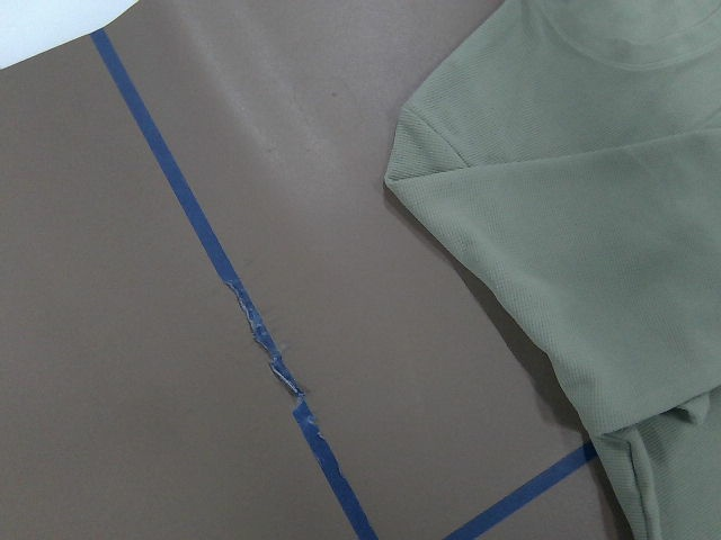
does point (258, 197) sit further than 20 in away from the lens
no
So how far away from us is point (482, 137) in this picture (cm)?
36.2 cm
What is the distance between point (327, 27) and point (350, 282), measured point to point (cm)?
18.6 cm
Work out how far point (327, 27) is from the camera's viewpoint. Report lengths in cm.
37.2 cm
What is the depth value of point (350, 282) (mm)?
334 mm
